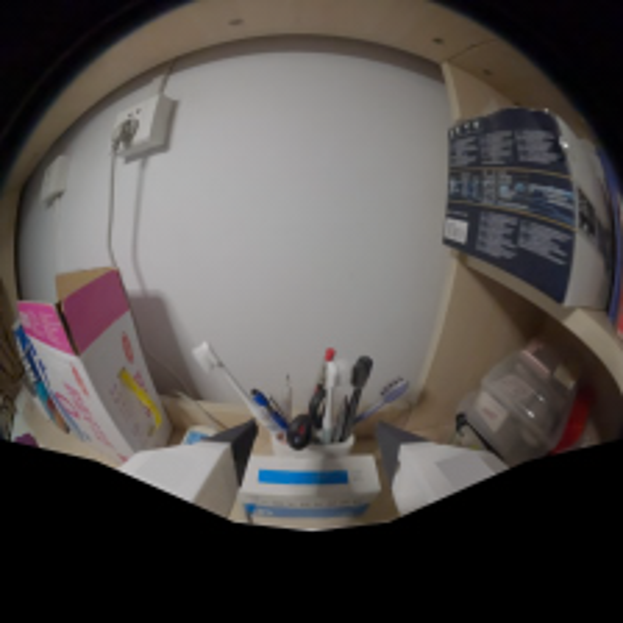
[request] Is the separation between pixel (449, 262) and the camera under 53 centimeters? Format: JSON
[reply] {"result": true}
[request] So how far away from us is the toothbrush holder at pixel (318, 435) in this picture (cm)? Format: JSON
[reply] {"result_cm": 22.5}
[request] Tell me the distance between the camera and pixel (440, 335). Use cm. Format: JSON
[reply] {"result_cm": 27.7}
[request] Tell me the distance from the viewpoint to pixel (246, 162). Use cm. Format: JSON
[reply] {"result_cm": 25.8}
[request] How far are pixel (123, 324) and the toothbrush holder at pixel (318, 435) from each other (cm)? Format: JSON
[reply] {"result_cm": 25.7}
[request] what is distance of pixel (415, 321) to the camera
Use cm. Format: JSON
[reply] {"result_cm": 35.9}
